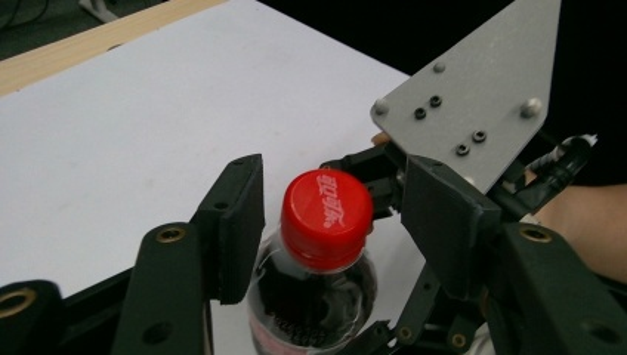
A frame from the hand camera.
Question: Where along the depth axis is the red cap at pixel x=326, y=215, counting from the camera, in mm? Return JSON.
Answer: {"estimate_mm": 107}

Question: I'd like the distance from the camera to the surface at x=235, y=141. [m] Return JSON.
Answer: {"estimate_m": 0.382}

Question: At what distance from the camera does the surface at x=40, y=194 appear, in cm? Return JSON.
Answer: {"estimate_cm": 30.4}

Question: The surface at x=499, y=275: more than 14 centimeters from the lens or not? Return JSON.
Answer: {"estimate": false}

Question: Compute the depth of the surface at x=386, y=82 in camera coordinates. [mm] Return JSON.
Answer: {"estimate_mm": 505}

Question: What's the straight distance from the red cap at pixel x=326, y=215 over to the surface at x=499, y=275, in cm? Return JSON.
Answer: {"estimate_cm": 5.3}

